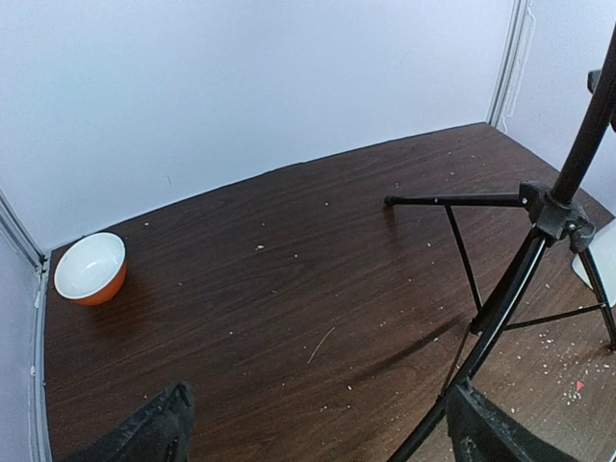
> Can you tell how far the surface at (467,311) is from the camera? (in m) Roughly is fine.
approximately 0.39 meters
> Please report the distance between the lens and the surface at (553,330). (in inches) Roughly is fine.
approximately 14 inches
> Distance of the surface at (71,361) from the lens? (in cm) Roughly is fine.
approximately 32 centimeters
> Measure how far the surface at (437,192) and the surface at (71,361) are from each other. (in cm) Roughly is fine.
approximately 65 centimeters
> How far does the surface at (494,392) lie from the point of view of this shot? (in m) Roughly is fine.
approximately 0.31 meters
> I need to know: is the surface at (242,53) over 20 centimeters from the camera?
yes
